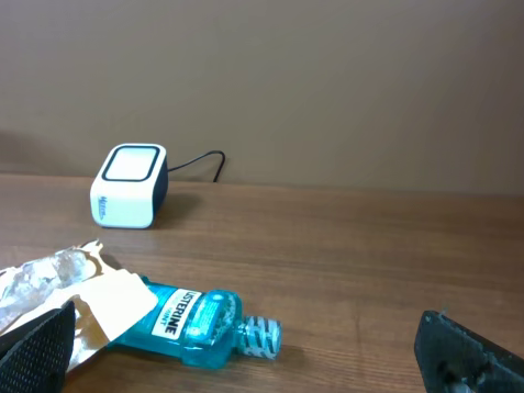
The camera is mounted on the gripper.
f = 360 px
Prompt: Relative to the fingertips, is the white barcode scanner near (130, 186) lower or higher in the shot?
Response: Higher

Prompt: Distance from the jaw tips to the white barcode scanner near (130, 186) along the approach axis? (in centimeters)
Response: Roughly 37.3 centimeters

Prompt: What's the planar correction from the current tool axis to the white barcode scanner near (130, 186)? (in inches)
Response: 6.2 inches left, then 4.6 inches down

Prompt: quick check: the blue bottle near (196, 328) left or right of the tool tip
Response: Left

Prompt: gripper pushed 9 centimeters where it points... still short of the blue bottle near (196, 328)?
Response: Yes

